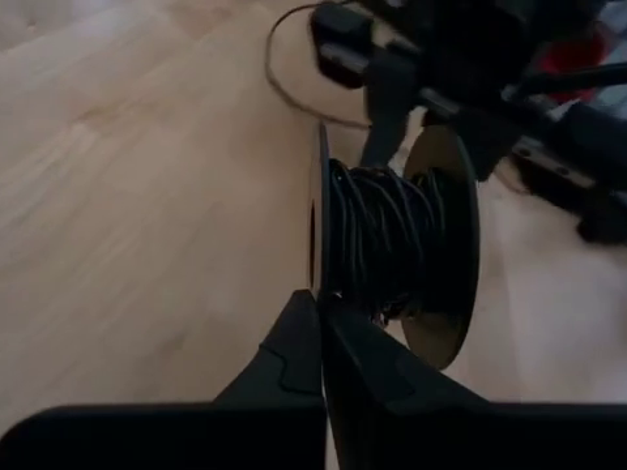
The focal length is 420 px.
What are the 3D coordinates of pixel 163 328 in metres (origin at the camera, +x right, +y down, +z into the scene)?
(-0.052, 0.032, 0.143)

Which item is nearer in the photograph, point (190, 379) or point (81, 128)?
point (190, 379)

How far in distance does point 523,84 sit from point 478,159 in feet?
0.140

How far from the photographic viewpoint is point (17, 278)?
0.411ft

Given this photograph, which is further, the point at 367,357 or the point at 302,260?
the point at 302,260

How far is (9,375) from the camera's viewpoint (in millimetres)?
110

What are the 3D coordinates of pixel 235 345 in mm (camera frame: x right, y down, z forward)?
(-29, 41, 155)

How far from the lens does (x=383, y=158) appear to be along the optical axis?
23.6 centimetres

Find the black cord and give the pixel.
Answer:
(384, 242)

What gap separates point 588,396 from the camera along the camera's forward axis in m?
0.271

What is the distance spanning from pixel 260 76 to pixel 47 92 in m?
0.143

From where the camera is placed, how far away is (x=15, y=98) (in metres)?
0.164

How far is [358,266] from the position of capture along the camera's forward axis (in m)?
0.103

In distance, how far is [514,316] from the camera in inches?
10.99

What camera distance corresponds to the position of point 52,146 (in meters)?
0.160

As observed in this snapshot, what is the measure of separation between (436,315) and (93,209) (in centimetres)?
12.7

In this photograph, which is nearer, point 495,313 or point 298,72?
point 495,313

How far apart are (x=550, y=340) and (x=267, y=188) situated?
0.701 ft
